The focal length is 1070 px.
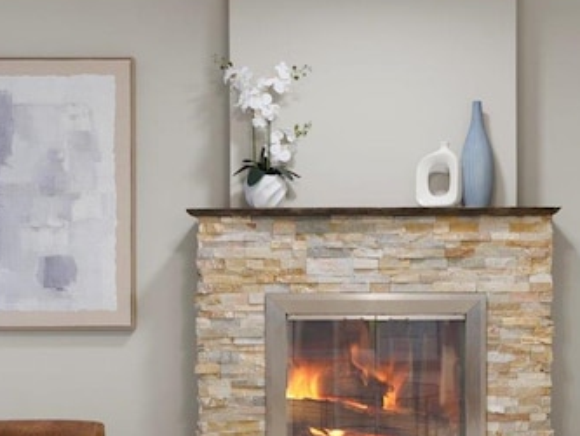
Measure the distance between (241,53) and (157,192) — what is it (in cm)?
79

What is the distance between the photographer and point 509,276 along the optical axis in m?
4.67

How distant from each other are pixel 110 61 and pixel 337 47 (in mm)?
1095

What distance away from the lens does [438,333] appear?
186 inches

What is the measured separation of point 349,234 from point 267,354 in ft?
2.11

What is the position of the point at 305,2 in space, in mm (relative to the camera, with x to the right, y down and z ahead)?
(76, -994, 5018)

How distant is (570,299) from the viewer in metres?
5.06

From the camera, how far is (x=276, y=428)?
185 inches

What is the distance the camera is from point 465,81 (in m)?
4.95

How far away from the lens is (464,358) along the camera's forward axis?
4.70 m

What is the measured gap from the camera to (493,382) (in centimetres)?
464

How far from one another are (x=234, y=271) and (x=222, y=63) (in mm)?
1047

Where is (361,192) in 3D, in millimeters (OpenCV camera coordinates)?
(331, -117, 4950)

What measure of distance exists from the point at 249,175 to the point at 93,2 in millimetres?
1212

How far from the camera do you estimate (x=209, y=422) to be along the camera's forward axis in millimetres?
4736

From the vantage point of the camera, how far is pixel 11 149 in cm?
524

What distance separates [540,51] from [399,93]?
0.76 meters

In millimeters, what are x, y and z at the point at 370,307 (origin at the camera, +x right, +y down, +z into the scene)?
(354, 396, 4708)
